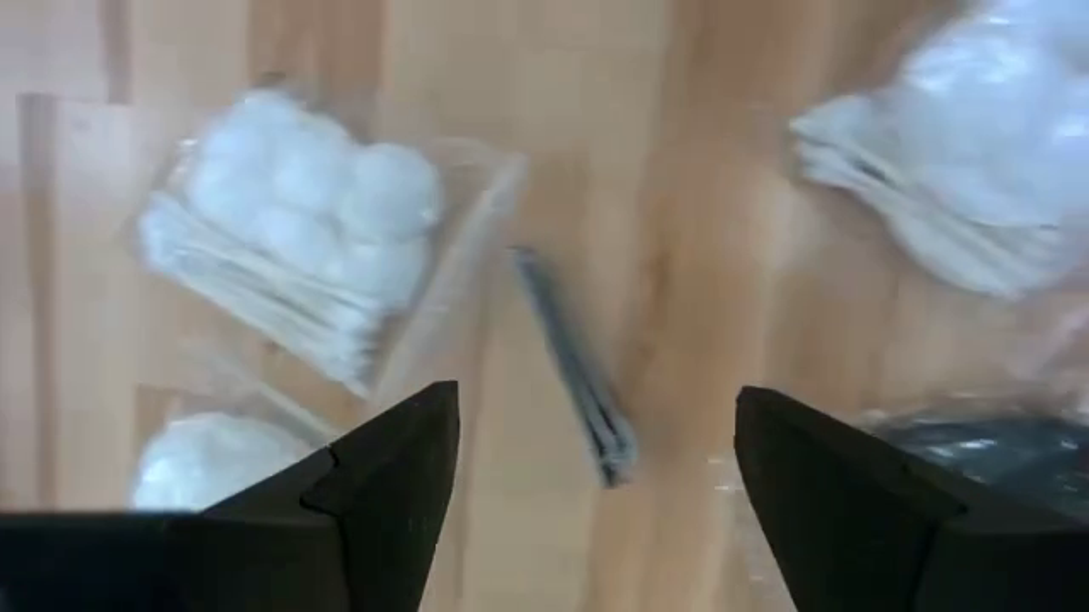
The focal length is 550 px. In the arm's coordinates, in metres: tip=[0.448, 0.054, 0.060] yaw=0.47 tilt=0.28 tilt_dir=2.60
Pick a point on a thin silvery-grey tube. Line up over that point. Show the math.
Thin silvery-grey tube: pixel (574, 364)
Spot straight below the gripper: (613, 340)
Offset right in the picture ≈ -0.011 m
Offset up in the picture ≈ -0.006 m
Picture right, in the arm's axes = (cos(yaw), sin(yaw)) = (cos(0.47), sin(0.47)) = (0.892, 0.453)
Picture up, in the arm's axes = (-sin(yaw), cos(yaw)) = (-0.453, 0.892)
Move = offset right × picture right + offset up × picture up = -0.011 × (0.892, 0.453) + (-0.006) × (-0.453, 0.892) = (-0.007, -0.010) m
Target = tip + move = (0.448, 0.054) + (-0.007, -0.010) = (0.441, 0.044) m
Distance to move = √((-0.007)² + (-0.010)²) = 0.012 m
Lined up to begin with (within 0.02 m)? 0.012 < 0.02, so yes
